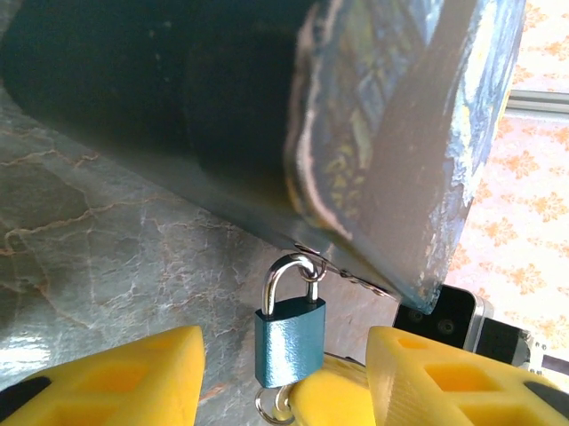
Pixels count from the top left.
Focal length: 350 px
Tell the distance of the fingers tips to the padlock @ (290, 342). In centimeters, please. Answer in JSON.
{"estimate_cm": 1.5}
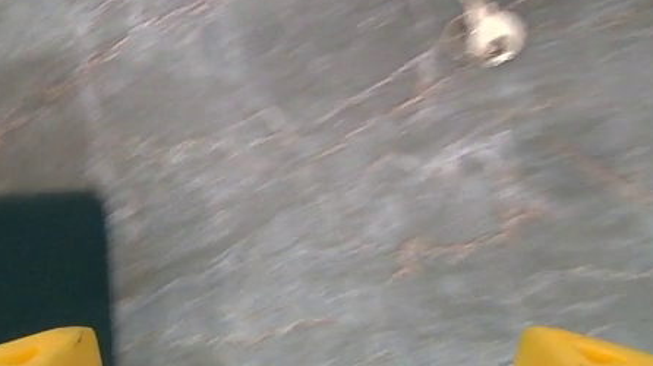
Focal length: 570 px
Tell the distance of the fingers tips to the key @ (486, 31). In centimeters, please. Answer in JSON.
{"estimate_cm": 11.3}
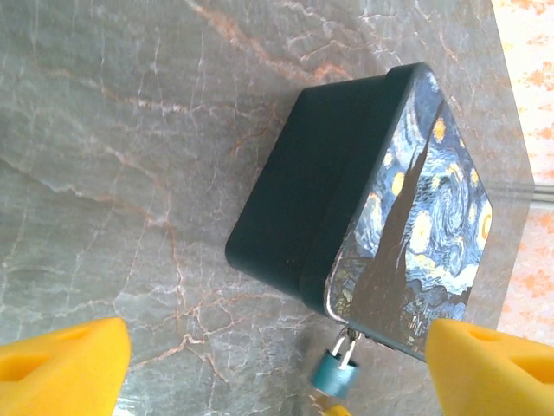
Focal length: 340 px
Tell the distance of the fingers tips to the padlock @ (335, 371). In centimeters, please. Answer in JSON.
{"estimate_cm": 18.1}
